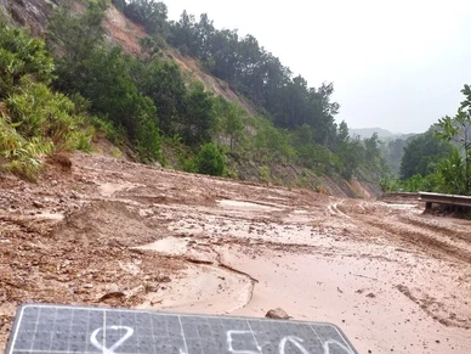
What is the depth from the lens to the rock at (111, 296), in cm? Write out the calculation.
Edges: (98, 298), (125, 295)
Physical span across the view ≈ 21.1 cm
Span in the image = √((125 - 98)² + (298 - 295)²) = 27 px
Focal length ≈ 450 px
Distance = focal length × physical span / span in the image = 450 × 21.1 / 27 = 351.7 cm
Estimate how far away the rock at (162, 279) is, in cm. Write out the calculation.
Edges: (155, 279), (170, 278)
Physical span across the view ≈ 14.1 cm
Span in the image = √((170 - 155)² + (279 - 278)²) = 15 px
Distance = focal length × physical span / span in the image = 450 × 14.1 / 15 = 423.0 cm
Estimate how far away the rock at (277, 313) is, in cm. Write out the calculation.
Edges: (264, 315), (291, 316)
Physical span across the view ≈ 20.0 cm
Span in the image = √((291 - 264)² + (316 - 315)²) = 27 px
Distance = focal length × physical span / span in the image = 450 × 20.0 / 27 = 333.3 cm
